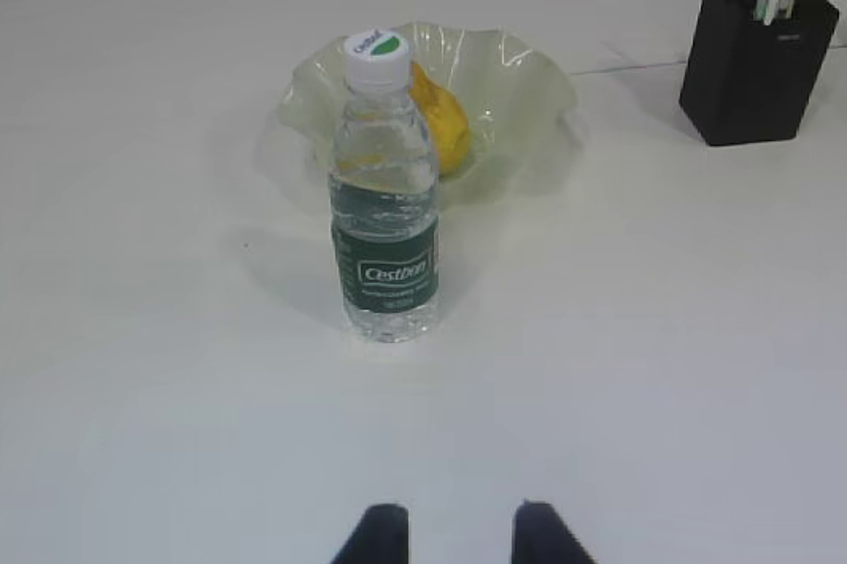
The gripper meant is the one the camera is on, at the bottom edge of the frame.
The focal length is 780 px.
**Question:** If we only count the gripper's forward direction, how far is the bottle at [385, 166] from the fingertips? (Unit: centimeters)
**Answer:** 29.9

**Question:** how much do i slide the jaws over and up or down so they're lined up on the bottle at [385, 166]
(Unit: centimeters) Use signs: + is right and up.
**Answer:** (-3.4, 2.1)

